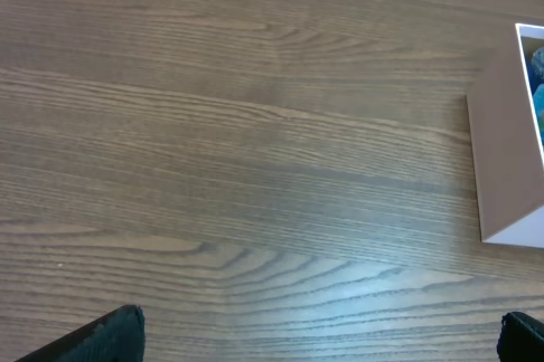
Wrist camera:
Distance from the claw tips to the container near (499, 150) is estimated at 30.4 centimetres.
